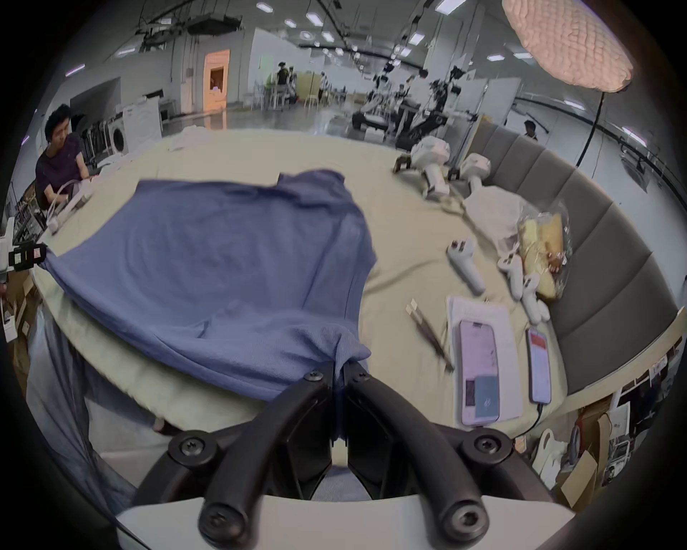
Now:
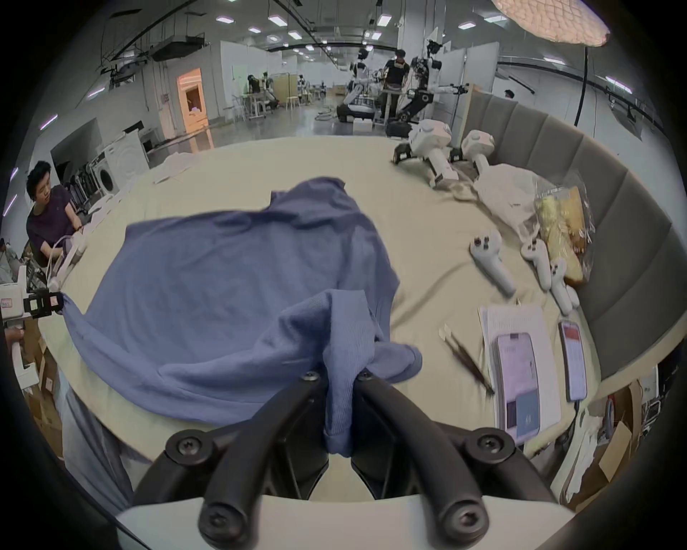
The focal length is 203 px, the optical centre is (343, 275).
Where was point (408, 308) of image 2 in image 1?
[381, 282]
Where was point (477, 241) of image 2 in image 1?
[454, 243]
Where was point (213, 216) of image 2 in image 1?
[223, 185]
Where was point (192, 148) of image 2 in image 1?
[206, 126]
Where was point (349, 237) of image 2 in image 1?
[340, 220]
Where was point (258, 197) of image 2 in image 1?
[266, 175]
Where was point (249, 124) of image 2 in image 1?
[265, 114]
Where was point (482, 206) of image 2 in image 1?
[467, 220]
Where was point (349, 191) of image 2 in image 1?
[347, 185]
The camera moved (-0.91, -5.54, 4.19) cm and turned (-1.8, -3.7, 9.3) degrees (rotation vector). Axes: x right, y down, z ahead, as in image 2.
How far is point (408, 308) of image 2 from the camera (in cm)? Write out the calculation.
In image 1: (381, 282)
Lens distortion: small
Corrected for the turn = (381, 282) rotated by (1.8, 3.7, -9.3) degrees = (395, 268)
Parallax in y = 268 - 308 = -40 px
Pixels from centre = 268 - 275 = -7 px
Depth = (focal length * move down - pixels from centre * move ahead) / parallax = (203 * (-5.54) - (-7) * 4.19) / (-40) = (-1124.62 - (-29.33)) / (-40) = -1095.29 / (-40) = 27.4 cm
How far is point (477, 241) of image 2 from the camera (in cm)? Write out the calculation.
In image 1: (454, 243)
Lens distortion: too large to triangulate
Depth: about 33.5 cm
